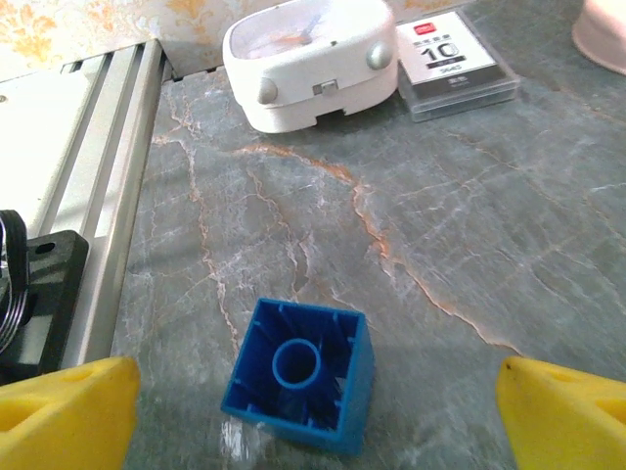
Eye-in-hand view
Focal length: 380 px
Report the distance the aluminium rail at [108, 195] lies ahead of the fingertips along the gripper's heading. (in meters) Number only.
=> 0.139
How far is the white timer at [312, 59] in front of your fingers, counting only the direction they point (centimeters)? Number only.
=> 12.4
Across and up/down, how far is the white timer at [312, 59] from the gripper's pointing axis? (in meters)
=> left 0.002, then up 0.067
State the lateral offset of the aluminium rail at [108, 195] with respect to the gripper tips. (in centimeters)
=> left 12.1
